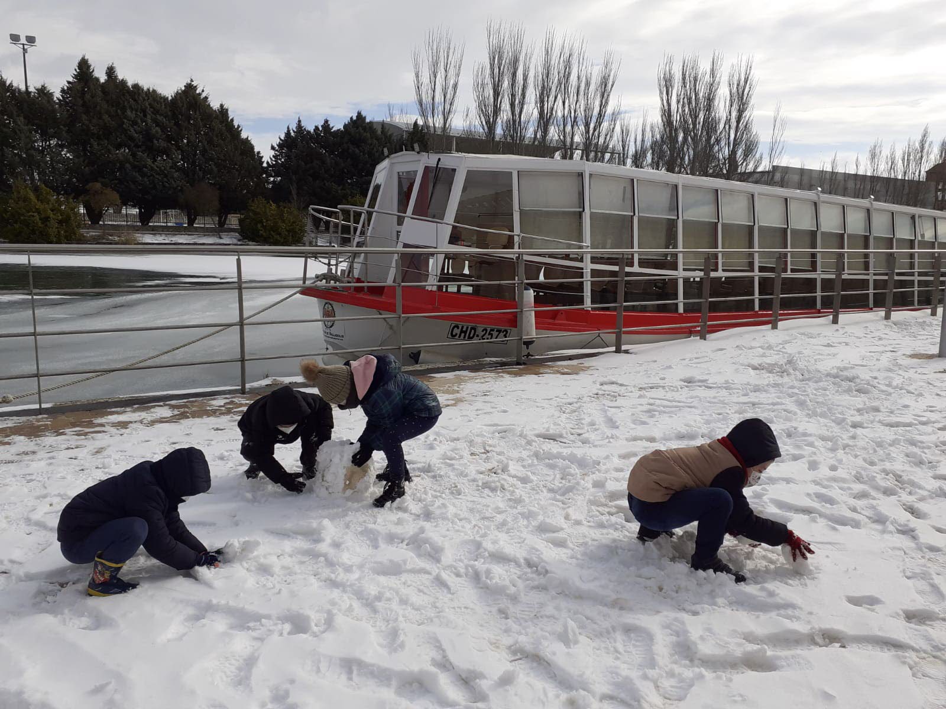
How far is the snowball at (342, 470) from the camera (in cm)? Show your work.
Opposite edges: (316, 464), (373, 464)
Physical size ≈ 31.2 cm
Size in pixels = 373 − 316 = 57 px
Focal length ≈ 690 px
Distance from the camera = focal length × physical size ÷ size in pixels = 690 × 31.2 ÷ 57 = 377.7 cm
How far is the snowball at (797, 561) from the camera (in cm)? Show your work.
Opposite edges: (781, 554), (813, 572)
Physical size ≈ 15.5 cm
Size in pixels = √((813 − 781)² + (572 − 554)²) = 37 px
Distance from the camera = focal length × physical size ÷ size in pixels = 690 × 15.5 ÷ 37 = 289.1 cm
